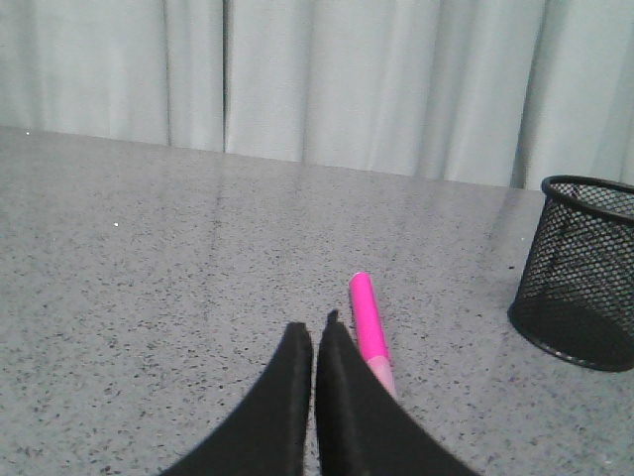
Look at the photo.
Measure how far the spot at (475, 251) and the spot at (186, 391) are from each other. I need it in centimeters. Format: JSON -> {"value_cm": 30.0}
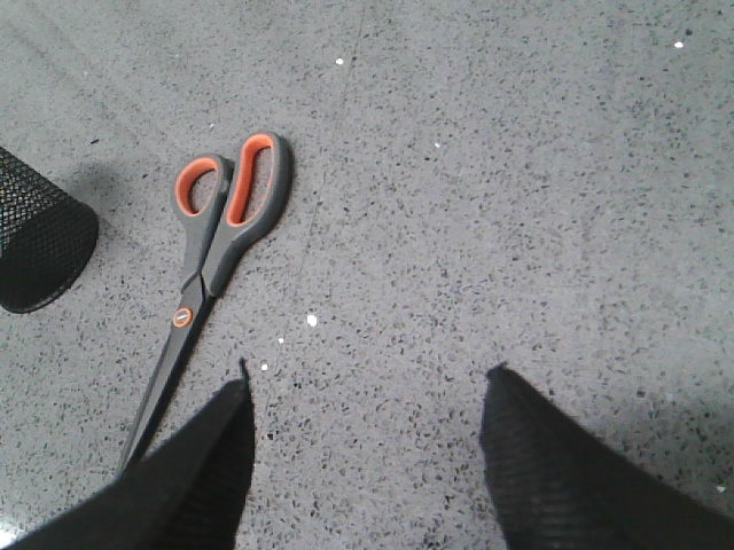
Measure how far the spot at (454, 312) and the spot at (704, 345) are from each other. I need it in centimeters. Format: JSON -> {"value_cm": 9.4}
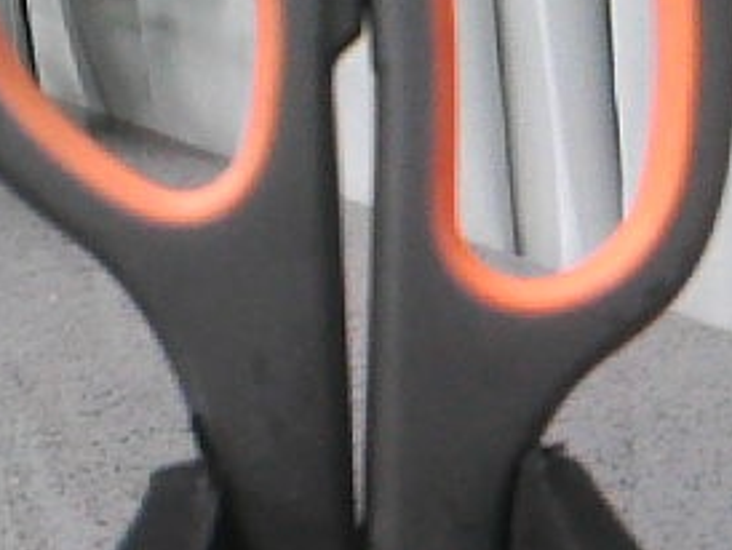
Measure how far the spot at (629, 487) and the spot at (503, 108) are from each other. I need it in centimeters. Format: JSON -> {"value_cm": 24.9}
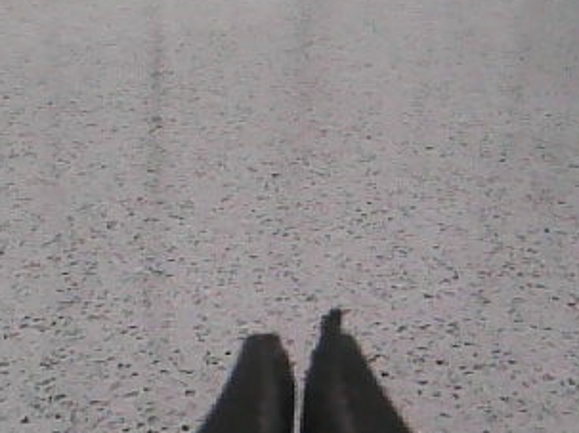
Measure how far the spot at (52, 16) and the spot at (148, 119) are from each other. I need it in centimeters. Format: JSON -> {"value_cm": 18.5}
